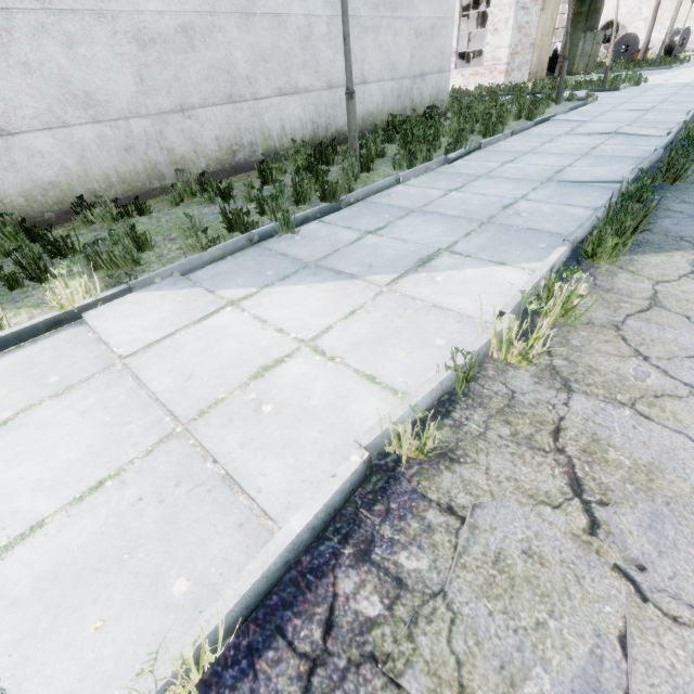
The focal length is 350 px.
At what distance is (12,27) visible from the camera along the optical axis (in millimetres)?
4652

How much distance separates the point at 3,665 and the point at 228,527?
843 mm

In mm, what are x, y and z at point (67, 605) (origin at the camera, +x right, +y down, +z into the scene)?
(-1118, 1036, 1390)

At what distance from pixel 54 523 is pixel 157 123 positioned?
6.97 m

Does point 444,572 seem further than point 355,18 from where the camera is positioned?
No

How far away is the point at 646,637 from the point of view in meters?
1.15

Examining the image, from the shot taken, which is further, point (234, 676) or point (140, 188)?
point (140, 188)

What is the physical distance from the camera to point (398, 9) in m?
9.20

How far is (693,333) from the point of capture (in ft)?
7.64

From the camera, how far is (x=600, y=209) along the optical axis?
12.5 feet

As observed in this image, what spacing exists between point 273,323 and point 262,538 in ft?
5.61

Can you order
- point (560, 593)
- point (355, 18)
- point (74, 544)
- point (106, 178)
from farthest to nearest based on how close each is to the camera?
1. point (355, 18)
2. point (106, 178)
3. point (74, 544)
4. point (560, 593)

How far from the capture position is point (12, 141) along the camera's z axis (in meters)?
5.03

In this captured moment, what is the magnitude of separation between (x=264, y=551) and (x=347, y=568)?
346 millimetres

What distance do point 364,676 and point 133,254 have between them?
430cm

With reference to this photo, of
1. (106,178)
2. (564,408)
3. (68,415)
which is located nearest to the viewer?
(564,408)

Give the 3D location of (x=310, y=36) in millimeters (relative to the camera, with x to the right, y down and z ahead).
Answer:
(-808, -6911, 7719)

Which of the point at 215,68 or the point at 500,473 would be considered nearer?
the point at 500,473

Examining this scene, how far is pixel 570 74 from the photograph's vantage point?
22.8m

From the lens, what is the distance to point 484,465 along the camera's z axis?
1.71 meters

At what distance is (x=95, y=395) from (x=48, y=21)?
6029mm

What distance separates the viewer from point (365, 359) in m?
2.41

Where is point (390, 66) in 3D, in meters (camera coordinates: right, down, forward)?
(1.23, -7.86, 9.73)
